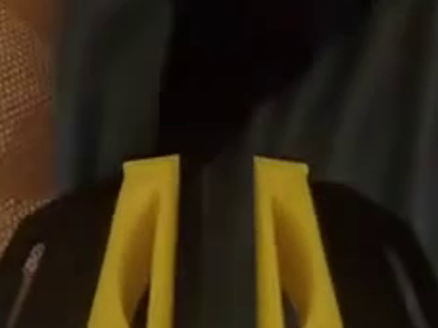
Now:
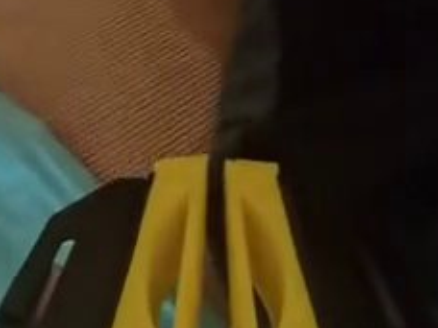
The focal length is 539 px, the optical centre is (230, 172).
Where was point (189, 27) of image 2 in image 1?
out of view
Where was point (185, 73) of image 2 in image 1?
out of view
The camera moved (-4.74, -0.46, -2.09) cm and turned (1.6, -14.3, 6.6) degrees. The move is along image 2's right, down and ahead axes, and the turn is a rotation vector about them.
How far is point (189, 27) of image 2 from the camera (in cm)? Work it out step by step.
Match in image 1: out of view, so can't triangulate
Depth: about 25.0 cm
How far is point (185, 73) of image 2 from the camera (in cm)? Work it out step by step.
Match in image 1: out of view, so can't triangulate
Depth: about 24.0 cm
